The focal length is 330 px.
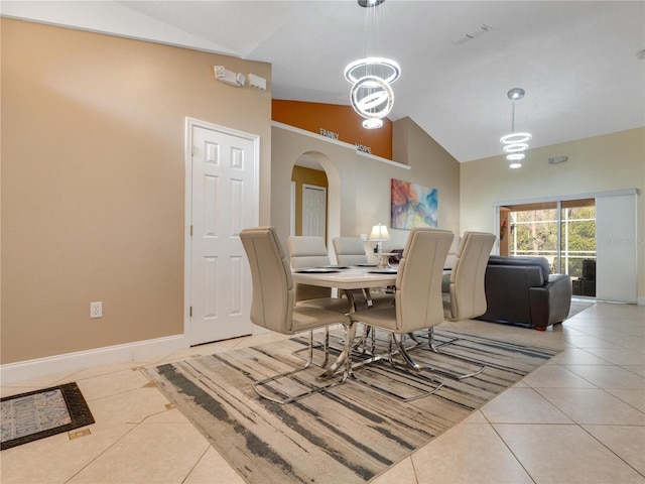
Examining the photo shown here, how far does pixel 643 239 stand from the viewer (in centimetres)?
570

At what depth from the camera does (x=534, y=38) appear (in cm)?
438

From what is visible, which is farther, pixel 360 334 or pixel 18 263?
pixel 360 334

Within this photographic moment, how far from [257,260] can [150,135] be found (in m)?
1.70

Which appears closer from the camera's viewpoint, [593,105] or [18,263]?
[18,263]

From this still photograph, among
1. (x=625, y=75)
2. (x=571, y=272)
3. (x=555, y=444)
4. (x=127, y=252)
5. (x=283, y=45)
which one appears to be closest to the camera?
(x=555, y=444)

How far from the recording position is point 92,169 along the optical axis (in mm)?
2602

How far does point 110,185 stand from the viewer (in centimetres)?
268

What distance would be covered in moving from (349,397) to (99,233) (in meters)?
2.25

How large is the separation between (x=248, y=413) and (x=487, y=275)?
3.25m

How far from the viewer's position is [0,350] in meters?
2.26

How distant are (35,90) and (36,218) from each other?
910mm

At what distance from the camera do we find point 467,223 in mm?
8125

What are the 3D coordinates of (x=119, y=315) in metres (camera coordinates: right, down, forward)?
(-1.65, 0.59, 2.72)

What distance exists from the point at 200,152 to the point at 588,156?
7019mm

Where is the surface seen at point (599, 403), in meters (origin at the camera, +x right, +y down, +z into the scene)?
(1.63, 0.96, 1.98)

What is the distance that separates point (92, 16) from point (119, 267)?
1960 millimetres

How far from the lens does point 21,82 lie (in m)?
2.33

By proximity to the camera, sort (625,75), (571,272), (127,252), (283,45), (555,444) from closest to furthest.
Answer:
1. (555,444)
2. (127,252)
3. (283,45)
4. (625,75)
5. (571,272)

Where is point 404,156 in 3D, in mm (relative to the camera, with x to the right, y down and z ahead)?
(1735, -1799, 7070)

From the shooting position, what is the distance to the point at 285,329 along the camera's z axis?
1.96 metres

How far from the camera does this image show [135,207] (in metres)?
2.80

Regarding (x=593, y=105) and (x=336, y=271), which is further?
(x=593, y=105)
